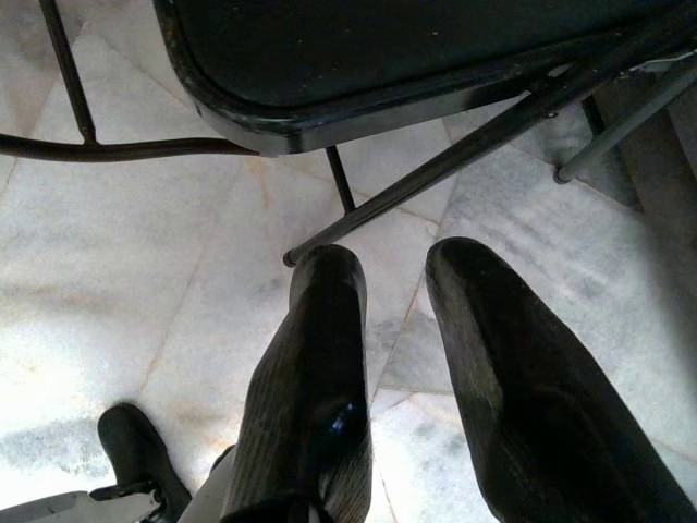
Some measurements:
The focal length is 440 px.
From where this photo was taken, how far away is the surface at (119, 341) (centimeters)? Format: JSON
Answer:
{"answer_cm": 64.9}
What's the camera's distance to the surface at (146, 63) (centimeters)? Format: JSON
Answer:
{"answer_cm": 68.4}
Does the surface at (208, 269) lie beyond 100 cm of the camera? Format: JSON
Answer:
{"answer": false}
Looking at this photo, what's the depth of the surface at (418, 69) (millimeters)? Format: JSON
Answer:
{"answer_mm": 263}
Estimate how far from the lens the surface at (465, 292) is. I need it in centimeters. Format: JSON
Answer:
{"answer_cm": 7.7}
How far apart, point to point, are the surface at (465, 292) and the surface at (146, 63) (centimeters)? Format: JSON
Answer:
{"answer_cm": 76.4}
